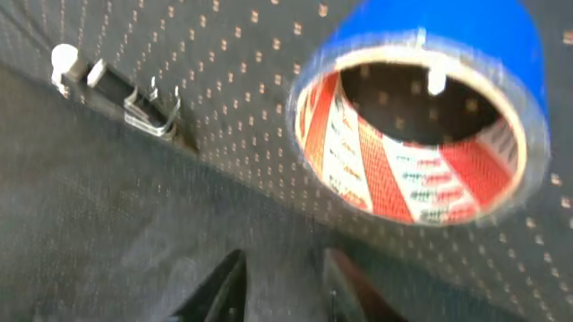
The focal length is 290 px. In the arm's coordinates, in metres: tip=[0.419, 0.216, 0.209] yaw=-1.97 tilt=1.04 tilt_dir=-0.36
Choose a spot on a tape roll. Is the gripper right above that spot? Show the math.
Tape roll: at (416, 115)
Where the gripper would land: (298, 308)
Error right in the image ≈ 0.062 m
Error up in the image ≈ 0.071 m
Image right, in the arm's axes = (cos(yaw), sin(yaw)) = (cos(-1.97), sin(-1.97)) = (-0.389, -0.921)
Image up, in the arm's axes = (-sin(yaw), cos(yaw)) = (0.921, -0.389)
Move = error right × image right + error up × image up = 0.062 × (-0.389, -0.921) + 0.071 × (0.921, -0.389) = (0.041, -0.085) m
Target = tip + move = (0.419, 0.216) + (0.041, -0.085) = (0.460, 0.131) m
Length of the move = √(0.041² + (-0.085)²) = 0.094 m
Lined up (within 0.02 m)? 0.094 ≥ 0.02, so no
